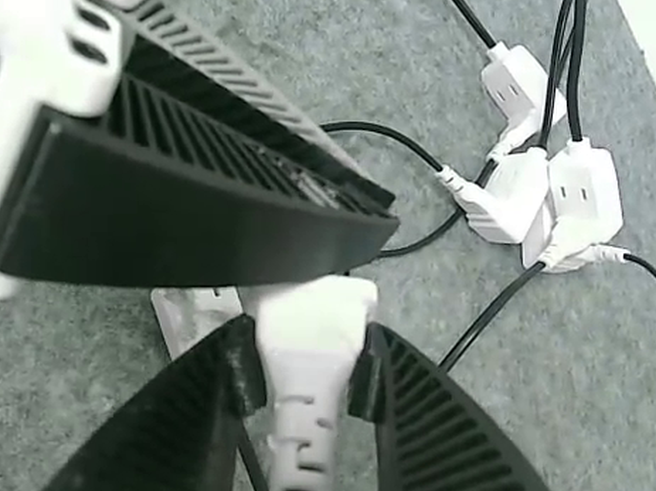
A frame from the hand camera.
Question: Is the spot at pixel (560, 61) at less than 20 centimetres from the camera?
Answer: No.

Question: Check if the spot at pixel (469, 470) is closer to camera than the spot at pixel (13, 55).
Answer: No.

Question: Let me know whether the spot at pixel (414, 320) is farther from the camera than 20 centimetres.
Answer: Yes.

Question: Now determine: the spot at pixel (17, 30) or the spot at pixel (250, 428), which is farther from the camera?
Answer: spot at pixel (250, 428)

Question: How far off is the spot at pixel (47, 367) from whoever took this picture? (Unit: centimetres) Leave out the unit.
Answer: 24.7

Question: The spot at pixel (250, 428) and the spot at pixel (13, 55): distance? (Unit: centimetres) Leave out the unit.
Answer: 23.3

